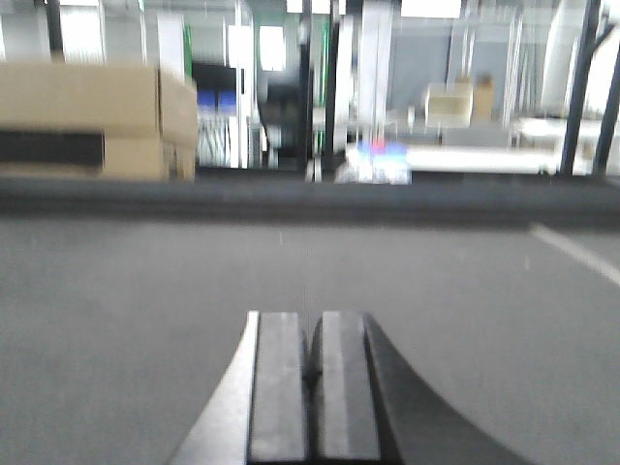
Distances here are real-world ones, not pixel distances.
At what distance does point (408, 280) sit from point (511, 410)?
0.263 m

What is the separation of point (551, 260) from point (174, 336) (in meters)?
0.546

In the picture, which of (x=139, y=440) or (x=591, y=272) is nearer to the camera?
(x=139, y=440)

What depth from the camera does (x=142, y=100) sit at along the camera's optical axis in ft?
2.886

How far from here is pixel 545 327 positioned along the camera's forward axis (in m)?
0.509

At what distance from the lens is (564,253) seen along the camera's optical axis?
743 millimetres

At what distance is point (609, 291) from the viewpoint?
60.4cm

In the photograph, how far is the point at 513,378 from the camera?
0.419 meters

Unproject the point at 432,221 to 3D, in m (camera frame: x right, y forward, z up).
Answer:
(0.228, 0.890, -0.009)

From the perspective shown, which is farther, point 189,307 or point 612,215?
point 612,215

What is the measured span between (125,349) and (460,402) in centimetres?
30.3

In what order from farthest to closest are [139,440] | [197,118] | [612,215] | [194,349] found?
[197,118] → [612,215] → [194,349] → [139,440]

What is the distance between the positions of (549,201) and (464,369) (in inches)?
22.22

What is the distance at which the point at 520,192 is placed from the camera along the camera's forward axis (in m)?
0.887

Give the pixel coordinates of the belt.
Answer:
(146, 292)

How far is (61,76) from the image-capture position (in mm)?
882

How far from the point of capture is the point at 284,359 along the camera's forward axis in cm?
9.3

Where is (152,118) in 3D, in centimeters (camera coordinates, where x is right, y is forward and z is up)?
(-28.8, 88.5, 18.0)
